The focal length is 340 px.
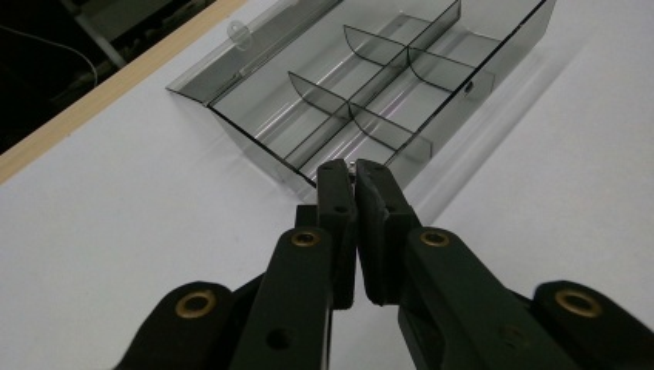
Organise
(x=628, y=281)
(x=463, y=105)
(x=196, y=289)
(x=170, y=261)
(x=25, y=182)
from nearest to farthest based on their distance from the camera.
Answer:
(x=196, y=289) < (x=628, y=281) < (x=463, y=105) < (x=170, y=261) < (x=25, y=182)

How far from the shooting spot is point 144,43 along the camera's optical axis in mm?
1604

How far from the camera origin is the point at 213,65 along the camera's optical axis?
313 millimetres

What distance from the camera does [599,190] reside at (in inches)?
6.41

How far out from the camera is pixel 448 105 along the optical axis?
0.162 meters

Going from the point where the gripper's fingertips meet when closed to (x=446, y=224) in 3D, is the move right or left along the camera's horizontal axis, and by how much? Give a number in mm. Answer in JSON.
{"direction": "right", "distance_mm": 53}

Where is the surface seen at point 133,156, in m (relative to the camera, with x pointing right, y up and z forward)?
(-0.156, 0.023, 0.271)

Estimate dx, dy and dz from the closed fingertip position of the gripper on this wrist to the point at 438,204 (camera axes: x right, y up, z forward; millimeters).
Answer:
(51, -4, 69)

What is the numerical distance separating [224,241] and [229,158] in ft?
0.219

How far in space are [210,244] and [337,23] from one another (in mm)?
190

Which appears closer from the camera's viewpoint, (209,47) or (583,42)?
(583,42)

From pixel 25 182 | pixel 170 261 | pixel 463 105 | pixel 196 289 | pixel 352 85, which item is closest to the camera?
pixel 196 289

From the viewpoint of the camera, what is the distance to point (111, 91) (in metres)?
0.379

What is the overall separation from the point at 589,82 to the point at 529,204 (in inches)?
3.70

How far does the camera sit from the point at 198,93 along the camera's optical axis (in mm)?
296

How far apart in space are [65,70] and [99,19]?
26.9 cm

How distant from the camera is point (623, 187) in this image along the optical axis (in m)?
0.160

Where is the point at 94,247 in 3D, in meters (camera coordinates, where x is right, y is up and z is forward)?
(-0.158, -0.043, 0.227)

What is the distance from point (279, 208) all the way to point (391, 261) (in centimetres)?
13.1

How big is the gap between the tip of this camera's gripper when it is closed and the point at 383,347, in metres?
0.078

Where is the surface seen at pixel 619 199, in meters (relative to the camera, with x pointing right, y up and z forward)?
(0.140, -0.007, 0.158)

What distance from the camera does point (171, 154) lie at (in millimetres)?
260

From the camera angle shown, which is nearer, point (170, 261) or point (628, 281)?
point (628, 281)

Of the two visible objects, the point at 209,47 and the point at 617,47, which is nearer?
the point at 617,47

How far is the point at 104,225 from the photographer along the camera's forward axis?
236 mm

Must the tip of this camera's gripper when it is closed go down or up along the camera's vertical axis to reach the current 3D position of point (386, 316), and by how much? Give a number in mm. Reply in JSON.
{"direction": "down", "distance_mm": 56}

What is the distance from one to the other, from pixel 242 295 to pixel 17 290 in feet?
0.815
